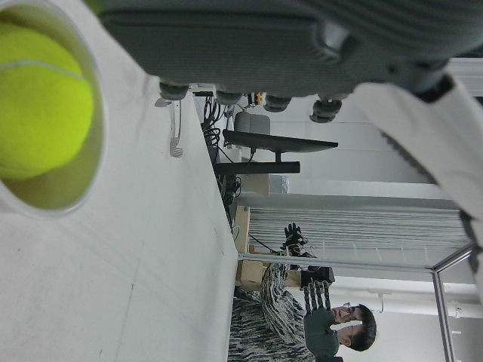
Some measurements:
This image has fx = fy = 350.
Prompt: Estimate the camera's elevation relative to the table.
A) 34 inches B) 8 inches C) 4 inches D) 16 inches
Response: B) 8 inches

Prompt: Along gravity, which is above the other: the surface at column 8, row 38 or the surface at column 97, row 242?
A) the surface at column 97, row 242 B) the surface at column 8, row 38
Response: B) the surface at column 8, row 38

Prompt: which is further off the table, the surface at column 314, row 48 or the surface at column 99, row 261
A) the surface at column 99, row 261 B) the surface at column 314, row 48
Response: B) the surface at column 314, row 48

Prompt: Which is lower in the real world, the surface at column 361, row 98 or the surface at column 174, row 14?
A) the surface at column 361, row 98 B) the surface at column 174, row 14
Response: B) the surface at column 174, row 14

